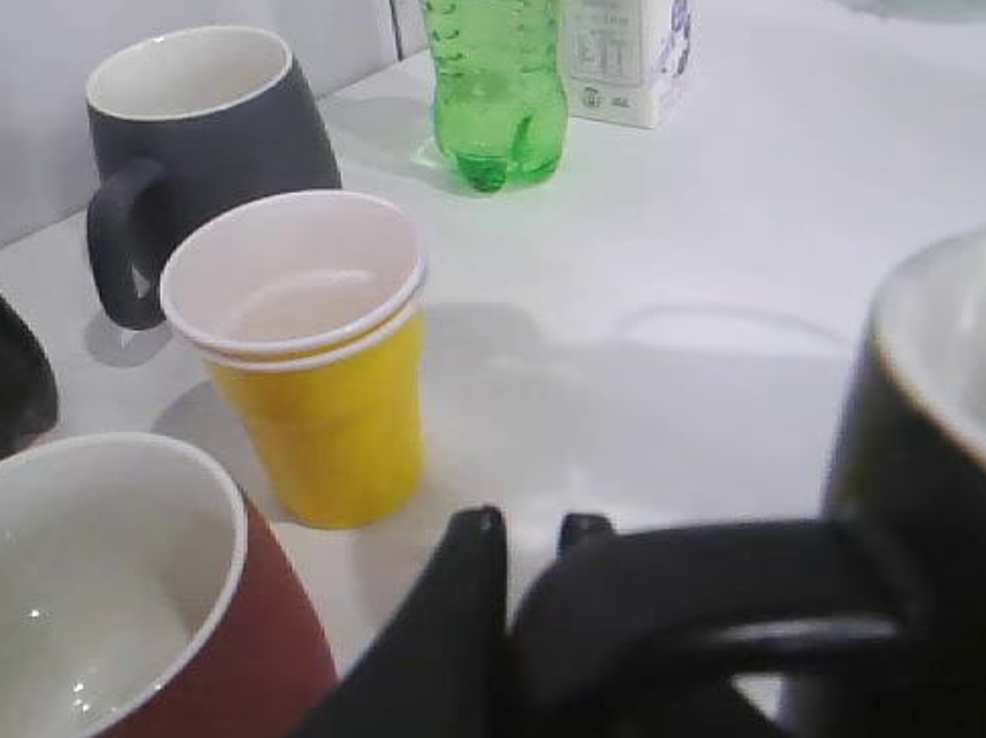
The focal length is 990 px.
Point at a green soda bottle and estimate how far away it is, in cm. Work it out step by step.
Location: (491, 17)
Edge pixels: (426, 29), (560, 22)
Size in pixels = √((560 − 426)² + (29 − 22)²) = 134 px
Real size ≈ 5.6 cm
Depth = focal length × real size ÷ size in pixels = 990 × 5.6 ÷ 134 = 41.4 cm
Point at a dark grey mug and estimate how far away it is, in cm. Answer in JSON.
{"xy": [193, 138], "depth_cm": 34.6}
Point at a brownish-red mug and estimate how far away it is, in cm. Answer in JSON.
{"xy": [63, 657], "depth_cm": 24.6}
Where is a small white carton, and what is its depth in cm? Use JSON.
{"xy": [627, 7], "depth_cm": 45.6}
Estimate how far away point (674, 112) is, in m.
0.497
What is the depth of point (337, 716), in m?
0.076
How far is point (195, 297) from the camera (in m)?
0.269
